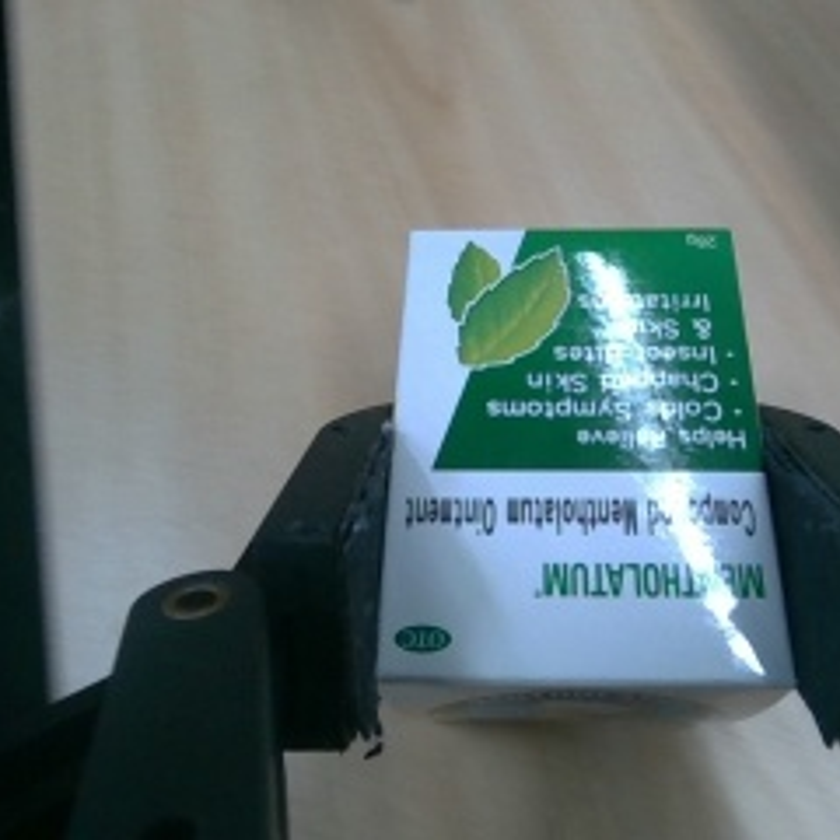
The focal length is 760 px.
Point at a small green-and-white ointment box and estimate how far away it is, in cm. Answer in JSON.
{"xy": [582, 586], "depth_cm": 7.7}
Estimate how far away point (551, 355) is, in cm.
8.7
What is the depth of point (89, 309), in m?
0.16
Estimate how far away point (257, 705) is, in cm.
5.5
